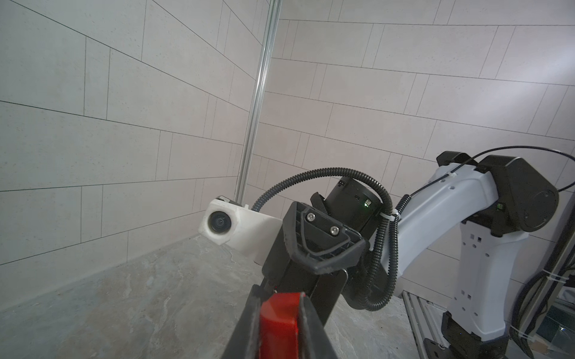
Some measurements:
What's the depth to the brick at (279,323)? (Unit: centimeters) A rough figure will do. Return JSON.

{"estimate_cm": 6}

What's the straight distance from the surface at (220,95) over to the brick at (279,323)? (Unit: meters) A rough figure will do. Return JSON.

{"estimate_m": 0.65}

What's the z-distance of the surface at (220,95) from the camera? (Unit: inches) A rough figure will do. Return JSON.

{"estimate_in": 24}

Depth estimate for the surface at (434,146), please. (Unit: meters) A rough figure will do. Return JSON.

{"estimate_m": 0.63}

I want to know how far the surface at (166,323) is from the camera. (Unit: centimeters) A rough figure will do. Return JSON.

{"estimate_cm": 36}

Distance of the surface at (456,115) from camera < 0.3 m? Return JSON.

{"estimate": false}

